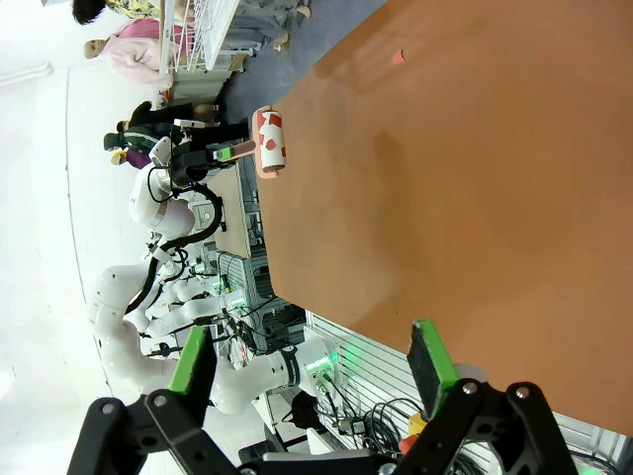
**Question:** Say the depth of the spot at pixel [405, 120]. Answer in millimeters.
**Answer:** 513 mm

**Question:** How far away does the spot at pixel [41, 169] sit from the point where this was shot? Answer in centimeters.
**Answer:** 271.4 cm

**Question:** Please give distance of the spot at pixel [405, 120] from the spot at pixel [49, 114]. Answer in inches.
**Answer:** 148.9 in

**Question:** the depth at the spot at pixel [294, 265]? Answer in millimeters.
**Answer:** 1027 mm

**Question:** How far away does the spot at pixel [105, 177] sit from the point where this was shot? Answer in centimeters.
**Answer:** 303.0 cm

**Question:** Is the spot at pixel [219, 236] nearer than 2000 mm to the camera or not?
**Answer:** No

